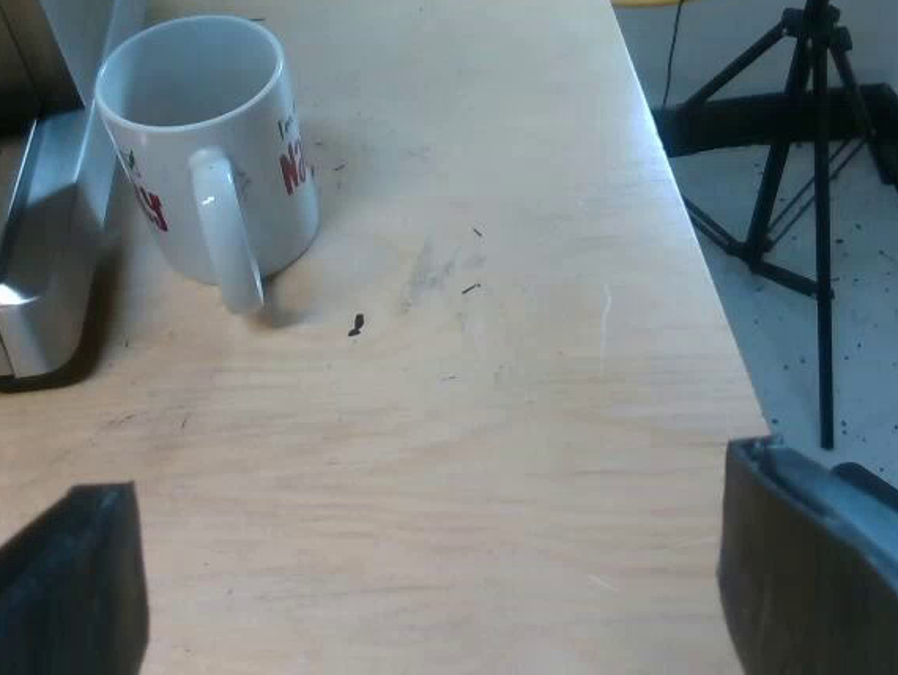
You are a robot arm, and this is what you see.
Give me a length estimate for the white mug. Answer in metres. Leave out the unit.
0.121
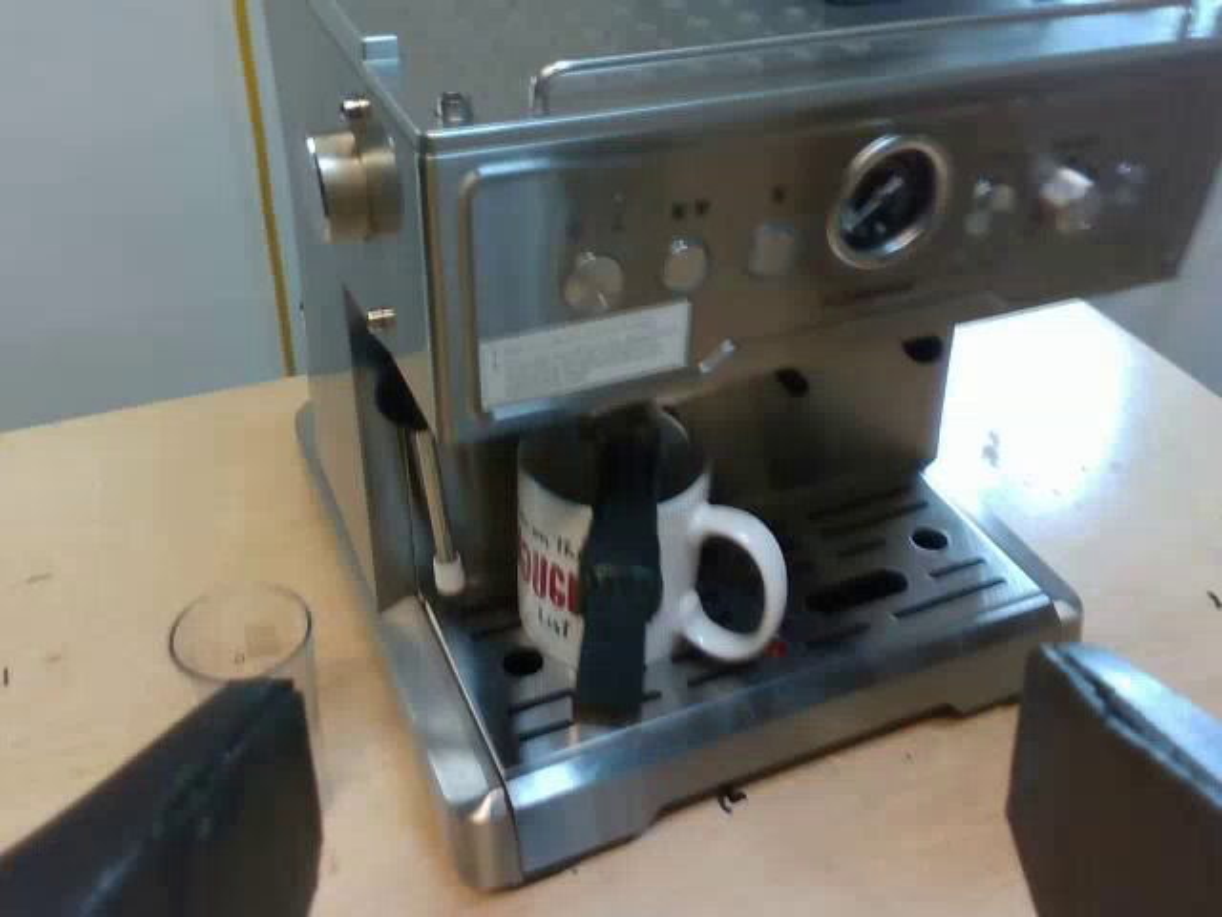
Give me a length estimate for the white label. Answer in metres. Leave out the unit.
0.068
